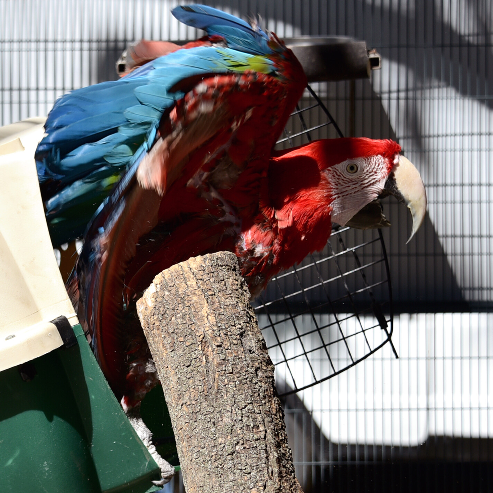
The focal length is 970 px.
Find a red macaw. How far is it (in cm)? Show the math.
Location: (196, 178)
Endpoints: (69, 281), (394, 143)
Size in the image = √((394 - 69)² + (281 - 143)²) = 353 px
Actual size ≈ 33.0 cm
Distance = focal length × actual size / size in the image = 970 × 33.0 / 353 = 90.7 cm
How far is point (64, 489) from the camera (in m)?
0.725
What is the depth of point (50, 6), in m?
1.236
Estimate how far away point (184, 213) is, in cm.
98.3
